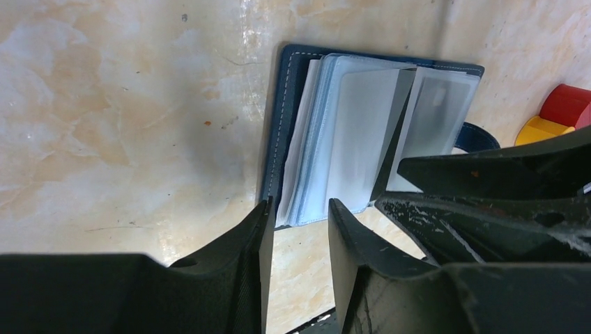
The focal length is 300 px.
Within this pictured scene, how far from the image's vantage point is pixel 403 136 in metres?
0.182

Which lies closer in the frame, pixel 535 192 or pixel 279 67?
pixel 279 67

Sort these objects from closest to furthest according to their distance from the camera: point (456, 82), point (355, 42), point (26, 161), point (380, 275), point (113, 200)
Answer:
1. point (380, 275)
2. point (26, 161)
3. point (113, 200)
4. point (355, 42)
5. point (456, 82)

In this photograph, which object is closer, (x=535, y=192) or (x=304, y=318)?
(x=535, y=192)

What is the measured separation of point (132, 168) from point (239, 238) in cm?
6.0

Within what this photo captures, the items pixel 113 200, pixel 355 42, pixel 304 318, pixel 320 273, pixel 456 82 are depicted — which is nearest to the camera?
pixel 113 200

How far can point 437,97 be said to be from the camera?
0.614ft

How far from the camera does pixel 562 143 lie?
0.148 meters

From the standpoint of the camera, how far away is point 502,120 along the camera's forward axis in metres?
0.270

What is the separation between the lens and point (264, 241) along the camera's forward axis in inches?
4.03

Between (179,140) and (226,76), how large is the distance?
0.033 metres

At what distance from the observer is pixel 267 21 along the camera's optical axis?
121 millimetres

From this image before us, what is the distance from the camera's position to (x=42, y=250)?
119 millimetres

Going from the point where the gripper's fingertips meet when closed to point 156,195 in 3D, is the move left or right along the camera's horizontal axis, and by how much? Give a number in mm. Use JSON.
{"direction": "left", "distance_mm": 64}

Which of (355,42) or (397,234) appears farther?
(397,234)

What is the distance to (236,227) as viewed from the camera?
103 millimetres

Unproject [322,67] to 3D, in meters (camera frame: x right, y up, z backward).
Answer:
(0.010, 0.045, -0.135)

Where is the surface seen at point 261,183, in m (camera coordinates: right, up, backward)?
(-0.021, -0.009, -0.160)

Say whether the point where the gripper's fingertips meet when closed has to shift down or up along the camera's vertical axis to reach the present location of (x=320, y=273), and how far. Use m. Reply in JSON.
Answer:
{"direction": "down", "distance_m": 0.065}

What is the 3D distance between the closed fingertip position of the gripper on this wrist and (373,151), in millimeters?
56

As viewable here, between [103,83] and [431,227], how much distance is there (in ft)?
0.528

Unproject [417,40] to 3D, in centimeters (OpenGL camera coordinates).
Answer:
(6.6, 7.1, -16.8)

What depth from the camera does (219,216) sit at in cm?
15.7

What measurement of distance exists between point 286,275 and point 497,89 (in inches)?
8.63

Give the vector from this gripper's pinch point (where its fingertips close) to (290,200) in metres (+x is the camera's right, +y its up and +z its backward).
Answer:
(-0.005, 0.001, -0.014)

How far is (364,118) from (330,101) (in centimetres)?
2.6
